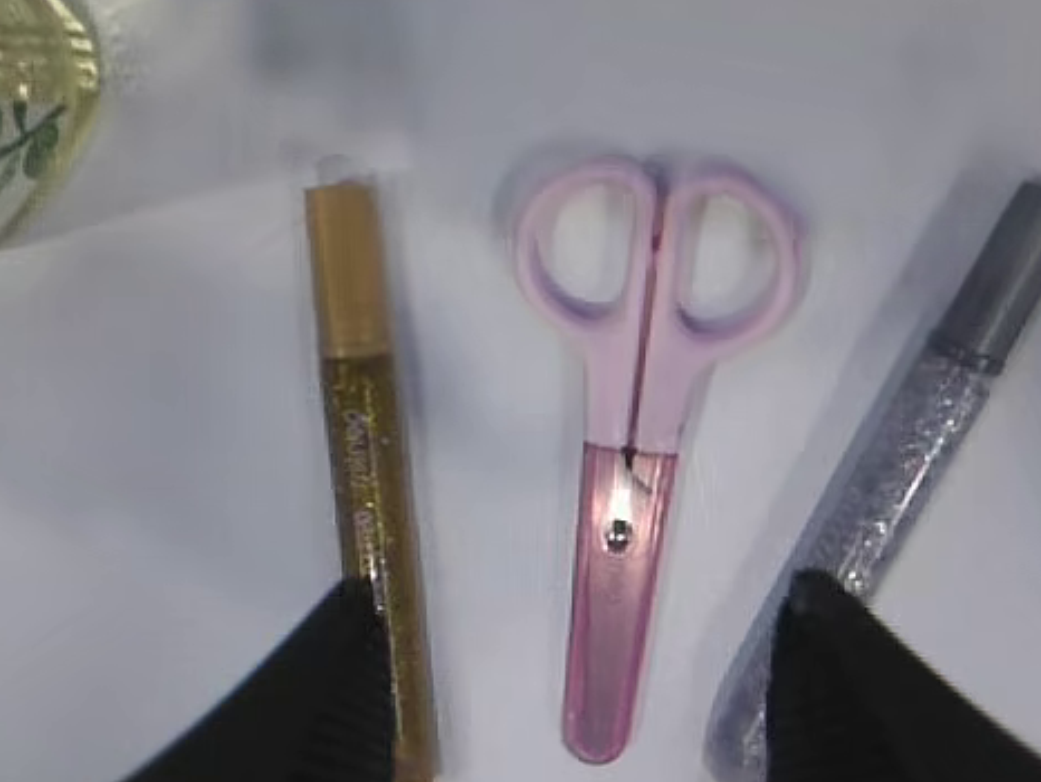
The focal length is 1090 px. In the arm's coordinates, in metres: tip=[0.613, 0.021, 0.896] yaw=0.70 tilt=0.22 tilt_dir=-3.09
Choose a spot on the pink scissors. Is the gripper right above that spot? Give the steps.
Pink scissors: pixel (651, 351)
Going straight down, the gripper lands at: (650, 365)
Gap right in the image ~ 0.001 m
Gap up in the image ~ 0.002 m
Image right, in the arm's axes = (cos(yaw), sin(yaw)) = (cos(0.70), sin(0.70)) = (0.765, 0.644)
Image up, in the arm's axes = (-sin(yaw), cos(yaw)) = (-0.644, 0.765)
Move = gap right * image right + gap up * image up = 0.001 * (0.765, 0.644) + 0.002 * (-0.644, 0.765) = (-0.001, 0.002) m
New position = tip + move = (0.613, 0.021) + (-0.001, 0.002) = (0.612, 0.023) m
Distance to move = sqrt((-0.001)**2 + 0.002**2) = 0.002 m
Lined up (within 0.02 m)? 0.002 < 0.02, so yes
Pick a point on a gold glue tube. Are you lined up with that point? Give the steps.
Gold glue tube: pixel (367, 463)
Going straight down, the gripper lands at: (650, 365)
Gap right in the image ~ -0.054 m
Gap up in the image ~ -0.020 m
Image right, in the arm's axes = (cos(yaw), sin(yaw)) = (cos(0.70), sin(0.70)) = (0.765, 0.644)
Image up, in the arm's axes = (-sin(yaw), cos(yaw)) = (-0.644, 0.765)
Move = gap right * image right + gap up * image up = -0.054 * (0.765, 0.644) + (-0.020) * (-0.644, 0.765) = (-0.028, -0.050) m
New position = tip + move = (0.613, 0.021) + (-0.028, -0.050) = (0.585, -0.029) m
Distance to move = sqrt((-0.028)**2 + (-0.050)**2) = 0.057 m
Lined up (within 0.02 m)? 0.057 >= 0.02, so no
